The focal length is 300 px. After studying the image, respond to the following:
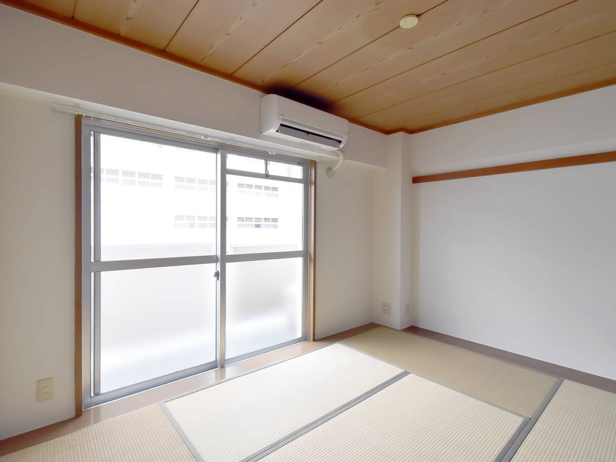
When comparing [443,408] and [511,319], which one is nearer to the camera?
[443,408]

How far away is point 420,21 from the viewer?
1627 millimetres

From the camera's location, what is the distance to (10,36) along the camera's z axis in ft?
5.00

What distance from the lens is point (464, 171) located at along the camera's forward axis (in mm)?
3343

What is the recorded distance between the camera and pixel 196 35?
5.79ft

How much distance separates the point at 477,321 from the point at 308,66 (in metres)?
3.01

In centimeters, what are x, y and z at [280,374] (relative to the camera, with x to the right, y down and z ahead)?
(-23, 117, 247)

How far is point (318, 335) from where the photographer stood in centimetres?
331

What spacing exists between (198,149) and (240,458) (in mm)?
2130

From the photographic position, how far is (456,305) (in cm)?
341

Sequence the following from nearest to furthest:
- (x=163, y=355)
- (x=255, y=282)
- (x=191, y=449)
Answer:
(x=191, y=449) → (x=163, y=355) → (x=255, y=282)

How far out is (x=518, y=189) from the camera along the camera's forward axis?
296 centimetres

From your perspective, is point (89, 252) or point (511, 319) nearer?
point (89, 252)

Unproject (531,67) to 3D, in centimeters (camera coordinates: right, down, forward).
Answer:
(153, -113, 208)

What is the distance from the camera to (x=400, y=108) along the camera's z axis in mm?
2831

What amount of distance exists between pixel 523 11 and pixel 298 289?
273 cm

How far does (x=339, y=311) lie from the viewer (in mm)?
3508

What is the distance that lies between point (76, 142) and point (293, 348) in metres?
2.46

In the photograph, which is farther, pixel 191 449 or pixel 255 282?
pixel 255 282

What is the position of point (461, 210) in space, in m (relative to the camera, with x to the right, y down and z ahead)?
(1.70, -0.23, 3.37)

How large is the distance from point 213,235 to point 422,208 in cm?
248

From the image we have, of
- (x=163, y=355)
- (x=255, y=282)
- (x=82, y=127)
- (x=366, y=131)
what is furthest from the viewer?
(x=366, y=131)

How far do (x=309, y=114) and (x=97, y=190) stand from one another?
1.68 m
